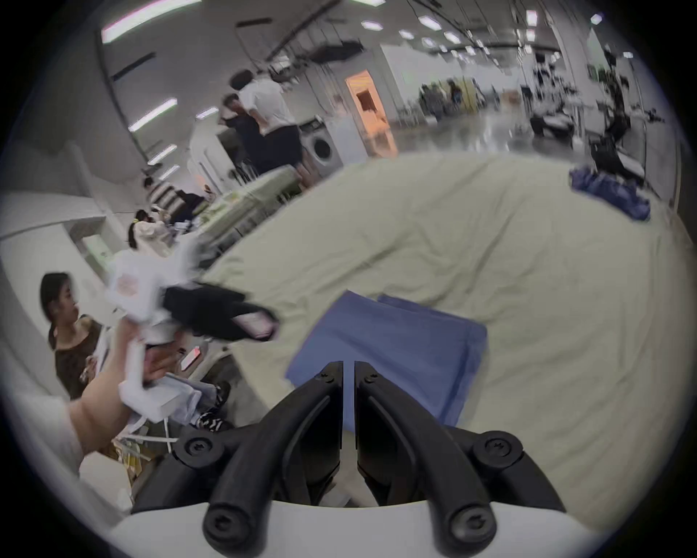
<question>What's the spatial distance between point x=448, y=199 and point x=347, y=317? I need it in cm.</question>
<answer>38.8cm.</answer>
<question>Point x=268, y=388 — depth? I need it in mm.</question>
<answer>287mm.</answer>
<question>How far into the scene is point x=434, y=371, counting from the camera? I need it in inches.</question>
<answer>8.4in.</answer>
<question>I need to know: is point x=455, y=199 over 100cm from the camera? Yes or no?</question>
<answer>No.</answer>
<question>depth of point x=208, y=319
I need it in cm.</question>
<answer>16.0cm.</answer>
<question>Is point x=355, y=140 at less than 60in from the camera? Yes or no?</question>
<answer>No.</answer>
